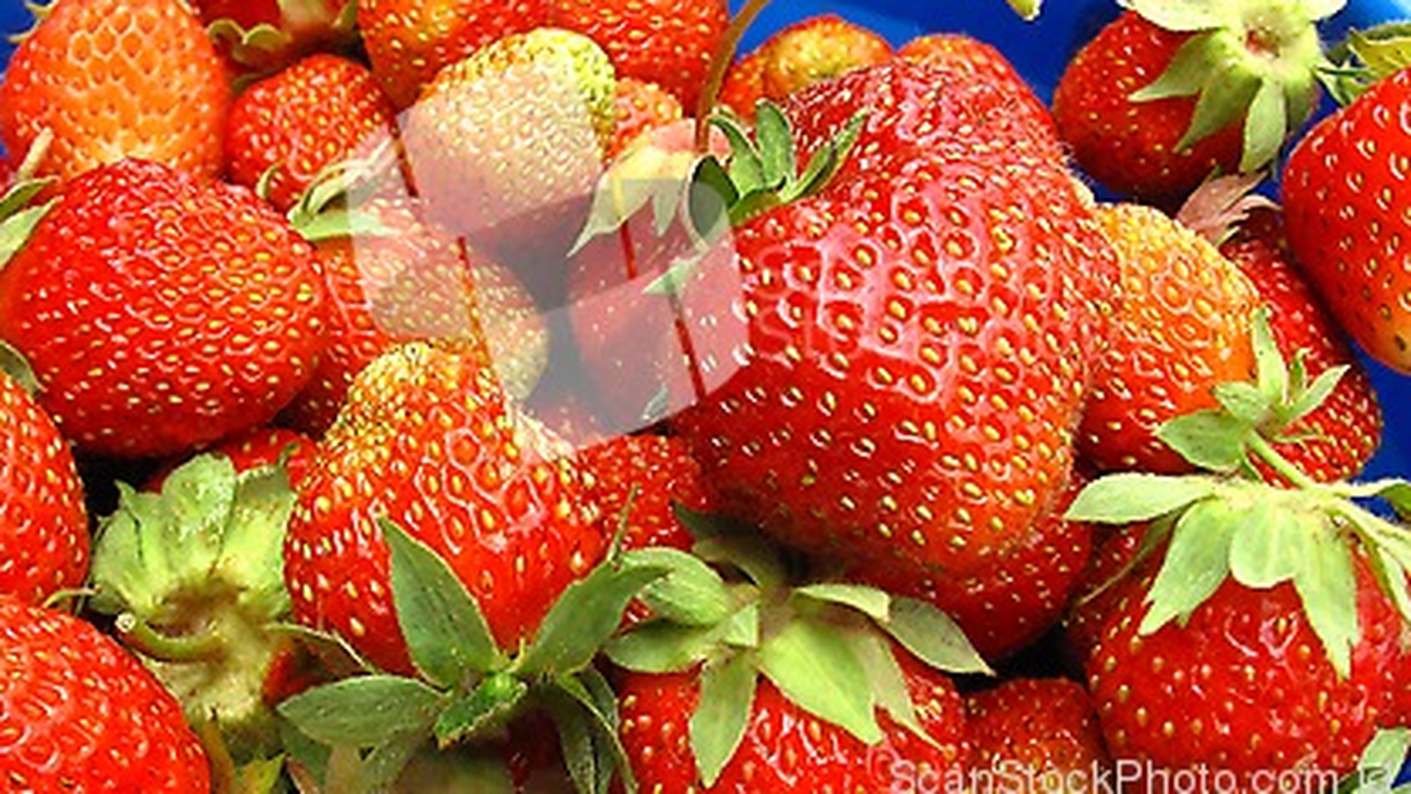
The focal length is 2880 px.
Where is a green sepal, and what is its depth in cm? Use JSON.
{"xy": [720, 714], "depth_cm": 22.7}
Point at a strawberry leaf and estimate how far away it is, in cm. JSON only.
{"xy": [437, 613], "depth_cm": 21.8}
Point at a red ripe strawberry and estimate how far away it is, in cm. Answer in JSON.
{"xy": [909, 326], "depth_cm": 22.5}
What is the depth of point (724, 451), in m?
0.235
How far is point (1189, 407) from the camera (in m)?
0.251
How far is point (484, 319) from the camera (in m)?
0.271
